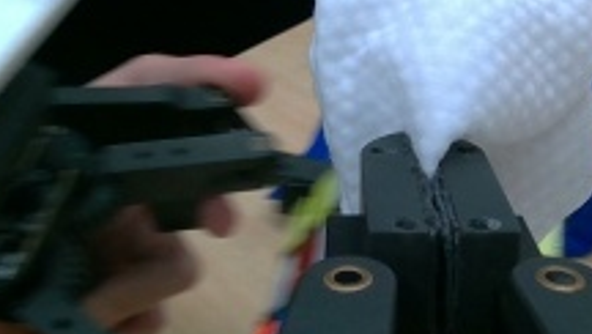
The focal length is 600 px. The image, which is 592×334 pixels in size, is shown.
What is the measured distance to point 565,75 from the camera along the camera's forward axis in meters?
0.11

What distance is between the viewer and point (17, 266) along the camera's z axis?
5.99 inches

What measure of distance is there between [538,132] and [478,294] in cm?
4.9

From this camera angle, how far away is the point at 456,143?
3.86 inches

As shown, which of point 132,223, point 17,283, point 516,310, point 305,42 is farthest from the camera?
point 305,42

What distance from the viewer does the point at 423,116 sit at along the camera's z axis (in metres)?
0.10

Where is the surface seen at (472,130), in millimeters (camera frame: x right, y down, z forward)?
(30, -6, 97)

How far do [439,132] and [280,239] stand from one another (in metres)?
0.26

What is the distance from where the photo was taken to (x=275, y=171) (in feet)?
0.59

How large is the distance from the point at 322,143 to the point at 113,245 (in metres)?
0.19

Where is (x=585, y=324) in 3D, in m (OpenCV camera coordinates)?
(0.030, 0.016, 0.059)

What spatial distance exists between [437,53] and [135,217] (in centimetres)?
13.6

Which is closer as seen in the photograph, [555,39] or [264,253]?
[555,39]

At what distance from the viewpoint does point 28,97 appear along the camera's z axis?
137mm

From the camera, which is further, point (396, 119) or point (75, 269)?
point (75, 269)

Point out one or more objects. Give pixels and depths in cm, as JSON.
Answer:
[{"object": "white wet wipe", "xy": [461, 50], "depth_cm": 9.8}]

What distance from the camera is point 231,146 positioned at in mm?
178

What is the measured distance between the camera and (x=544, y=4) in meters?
0.10
